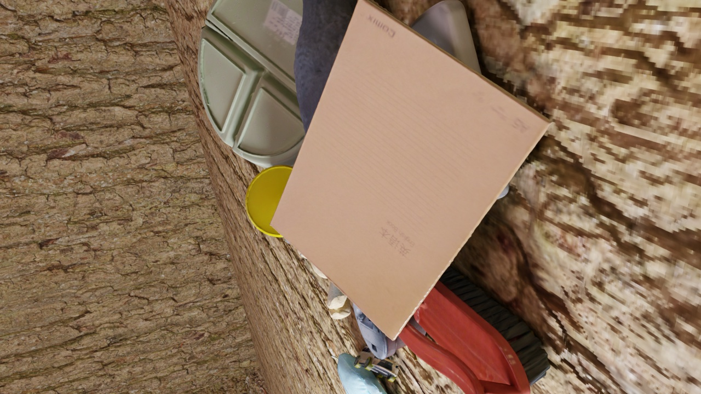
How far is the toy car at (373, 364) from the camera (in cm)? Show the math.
Endpoints: (357, 355), (397, 376)
Physical size ≈ 5.9 cm
Size in pixels = √((397 - 357)² + (376 - 355)²) = 45 px
Focal length ≈ 500 px
Depth = focal length · physical size / size in pixels = 500 · 5.9 / 45 = 65.6 cm
